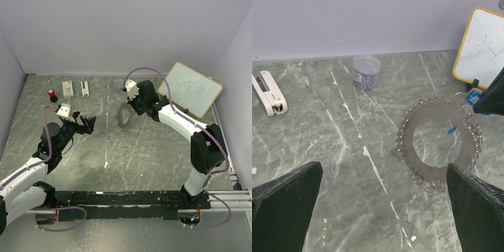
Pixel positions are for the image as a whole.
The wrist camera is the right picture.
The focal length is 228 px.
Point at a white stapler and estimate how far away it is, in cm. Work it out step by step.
Location: (267, 93)
Edges: (258, 97), (278, 87)
Size in the image = sqrt((278 - 258)**2 + (97 - 87)**2) = 22 px
Actual size ~ 3.9 cm
Depth = focal length * actual size / size in the image = 228 * 3.9 / 22 = 40.4 cm
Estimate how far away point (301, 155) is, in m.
0.37
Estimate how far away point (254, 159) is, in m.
0.35
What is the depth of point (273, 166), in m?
0.35
